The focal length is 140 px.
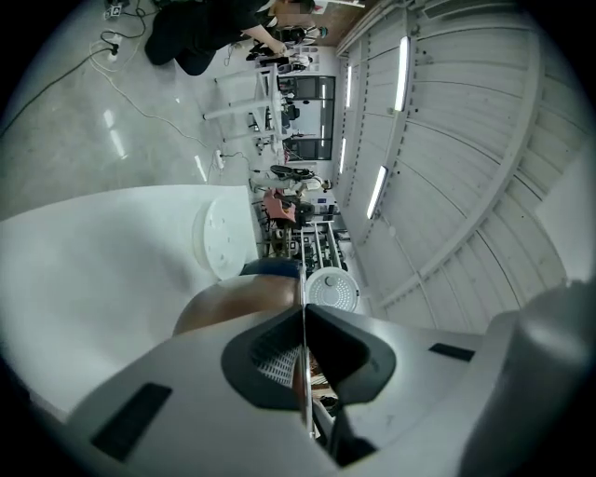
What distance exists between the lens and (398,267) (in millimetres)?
2415

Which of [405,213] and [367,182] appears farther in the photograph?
[367,182]

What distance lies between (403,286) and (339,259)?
5.112ft

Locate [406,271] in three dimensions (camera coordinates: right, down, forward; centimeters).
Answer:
(193.0, 63.7, 216.8)

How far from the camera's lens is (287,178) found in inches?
101.17

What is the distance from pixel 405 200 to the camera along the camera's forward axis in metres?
2.118

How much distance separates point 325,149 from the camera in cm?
407.5

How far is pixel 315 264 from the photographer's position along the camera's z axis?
3518mm

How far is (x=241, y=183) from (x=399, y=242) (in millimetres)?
3038

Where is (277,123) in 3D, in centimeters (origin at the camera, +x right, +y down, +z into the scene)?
(-26.9, -129.8, 133.9)

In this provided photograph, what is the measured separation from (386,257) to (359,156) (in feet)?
9.516

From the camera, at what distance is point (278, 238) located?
3433mm

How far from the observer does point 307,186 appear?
255.4cm

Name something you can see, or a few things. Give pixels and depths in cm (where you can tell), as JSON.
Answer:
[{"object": "tray", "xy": [331, 289], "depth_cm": 62.0}, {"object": "round white lid", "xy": [223, 252]}]

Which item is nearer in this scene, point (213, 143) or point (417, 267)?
point (213, 143)

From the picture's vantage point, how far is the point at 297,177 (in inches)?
99.74

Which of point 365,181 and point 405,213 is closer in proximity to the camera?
point 405,213

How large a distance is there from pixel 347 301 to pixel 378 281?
3.215 meters
